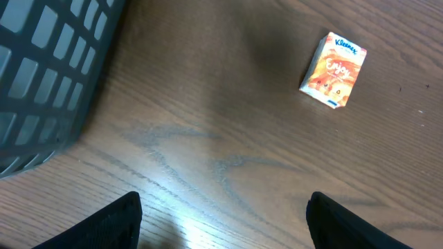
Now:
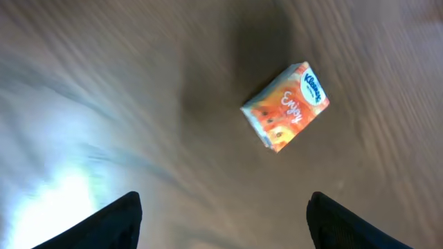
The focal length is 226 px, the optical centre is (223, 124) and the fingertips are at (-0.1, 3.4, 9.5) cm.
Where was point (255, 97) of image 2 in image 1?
[306, 76]
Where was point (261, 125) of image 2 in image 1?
[320, 92]
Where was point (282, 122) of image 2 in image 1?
[335, 82]
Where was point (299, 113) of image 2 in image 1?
[345, 69]
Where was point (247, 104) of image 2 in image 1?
[302, 83]
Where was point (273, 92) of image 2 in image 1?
[317, 64]
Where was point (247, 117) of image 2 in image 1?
[307, 93]
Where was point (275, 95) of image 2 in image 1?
[320, 65]
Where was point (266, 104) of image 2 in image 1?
[316, 75]
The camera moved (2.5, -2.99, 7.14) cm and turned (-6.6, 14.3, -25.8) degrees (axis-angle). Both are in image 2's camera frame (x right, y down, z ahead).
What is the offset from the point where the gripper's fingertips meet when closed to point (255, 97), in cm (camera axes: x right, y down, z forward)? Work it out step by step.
In image 1: (306, 76)
Lens distortion: small
Corrected for the turn = (306, 76) rotated by (6.6, -14.3, 25.8) degrees = (266, 80)
Shift in y = 80 - 97 = -17 px
Pixels from centre = 80 - 124 = -44 px
Depth = (focal length · move down - pixels from centre · move ahead) / shift = (226 · (-2.99) - (-44) · 7.14) / (-17) = (-675.74 - (-314.16)) / (-17) = -361.58 / (-17) = 21.3 cm
Right of the camera = (x - centre x) · depth / focal length = (255 - 223) · 21.3 / 226 = 3.0 cm
Down from the camera = (y - centre y) · depth / focal length = (97 - 124) · 21.3 / 226 = -2.5 cm
From the fingertips = (right, down, depth) - fingertips = (3.0, -2.5, 21.3) - (-0.1, 3.4, 9.5) = (3.1, -5.9, 11.8) cm
Between the fingers? no
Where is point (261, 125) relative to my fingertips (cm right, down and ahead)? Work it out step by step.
In image 1: (320, 92)
Lens distortion: small
Corrected for the turn = (320, 92) rotated by (6.6, -14.3, 25.8) degrees = (270, 100)
Shift in y = 100 - 125 = -25 px
Pixels from centre = 100 - 124 = -24 px
Depth = (focal length · move down - pixels from centre · move ahead) / shift = (226 · (-2.99) - (-24) · 7.14) / (-25) = (-675.74 - (-171.36)) / (-25) = -504.38 / (-25) = 20.2 cm
Right of the camera = (x - centre x) · depth / focal length = (261 - 223) · 20.2 / 226 = 3.4 cm
Down from the camera = (y - centre y) · depth / focal length = (125 - 124) · 20.2 / 226 = 0.1 cm
From the fingertips = (right, down, depth) - fingertips = (3.4, 0.1, 20.2) - (-0.1, 3.4, 9.5) = (3.5, -3.3, 10.7) cm
Between the fingers? no
